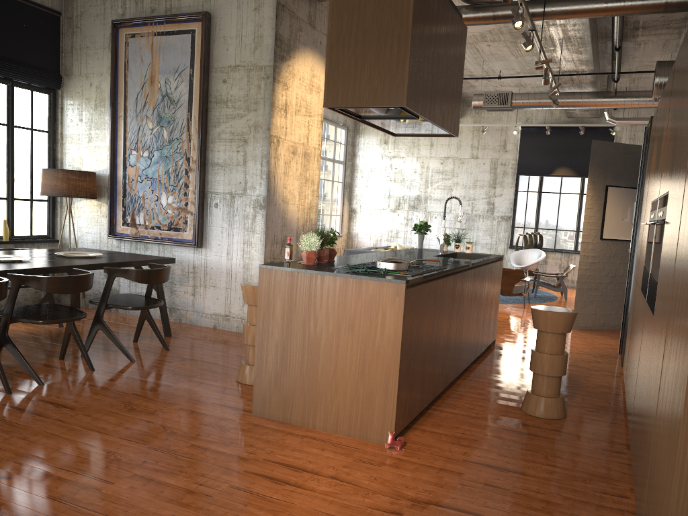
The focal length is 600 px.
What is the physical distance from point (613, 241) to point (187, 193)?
22.8 feet

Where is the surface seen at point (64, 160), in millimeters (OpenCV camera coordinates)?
(-4303, -1803, 9179)

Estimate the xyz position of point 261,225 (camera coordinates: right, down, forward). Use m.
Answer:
(-1.09, -0.68, 7.84)

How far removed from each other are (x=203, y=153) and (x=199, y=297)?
1986 mm

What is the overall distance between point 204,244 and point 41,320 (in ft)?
9.99

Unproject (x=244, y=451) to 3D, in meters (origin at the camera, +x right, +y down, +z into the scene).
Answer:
(-0.70, 1.23, 4.22)

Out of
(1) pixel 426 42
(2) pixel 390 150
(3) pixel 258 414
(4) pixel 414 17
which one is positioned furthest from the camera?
(2) pixel 390 150

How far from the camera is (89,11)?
344 inches

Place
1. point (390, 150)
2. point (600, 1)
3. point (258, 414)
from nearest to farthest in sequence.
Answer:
point (258, 414)
point (600, 1)
point (390, 150)

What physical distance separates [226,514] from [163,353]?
372cm

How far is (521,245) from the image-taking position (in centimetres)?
1739

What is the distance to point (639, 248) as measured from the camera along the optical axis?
637 centimetres

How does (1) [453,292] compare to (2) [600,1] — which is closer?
(1) [453,292]

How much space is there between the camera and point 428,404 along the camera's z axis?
5.52 meters

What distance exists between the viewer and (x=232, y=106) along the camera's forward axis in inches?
310

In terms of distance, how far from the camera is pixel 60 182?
826 centimetres

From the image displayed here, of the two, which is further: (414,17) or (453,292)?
(453,292)

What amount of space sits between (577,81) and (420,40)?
9.13 m

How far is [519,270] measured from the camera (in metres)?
11.9

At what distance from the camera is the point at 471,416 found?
526cm

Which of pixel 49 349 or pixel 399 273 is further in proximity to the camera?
pixel 49 349

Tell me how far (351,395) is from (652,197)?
3217mm

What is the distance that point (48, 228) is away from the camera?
9213 millimetres
